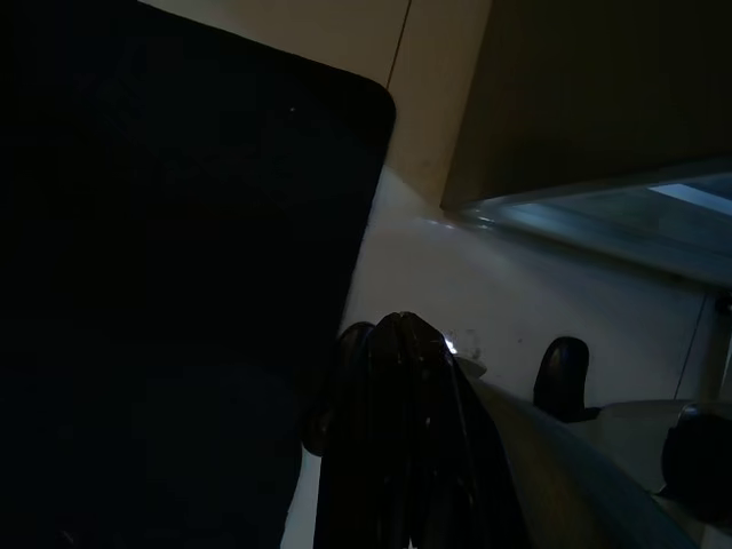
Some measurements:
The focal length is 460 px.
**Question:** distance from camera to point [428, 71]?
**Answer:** roughly 59.7 centimetres

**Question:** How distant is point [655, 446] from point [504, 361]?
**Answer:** roughly 24.3 centimetres

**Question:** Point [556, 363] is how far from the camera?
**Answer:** roughly 64.4 centimetres

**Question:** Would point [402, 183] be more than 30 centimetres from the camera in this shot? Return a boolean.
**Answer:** true

